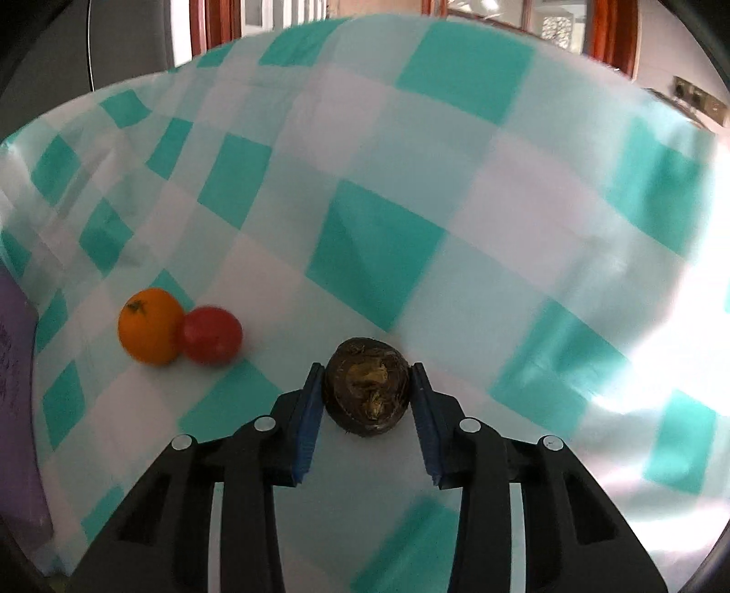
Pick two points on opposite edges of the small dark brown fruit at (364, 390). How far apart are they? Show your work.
Actual size ~ 3.9 cm
Edges: (350, 432), (382, 342)
Size in the image = sqrt((382 - 350)**2 + (432 - 342)**2) = 96 px
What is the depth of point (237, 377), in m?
0.13
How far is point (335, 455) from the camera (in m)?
0.11
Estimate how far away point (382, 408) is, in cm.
9.8
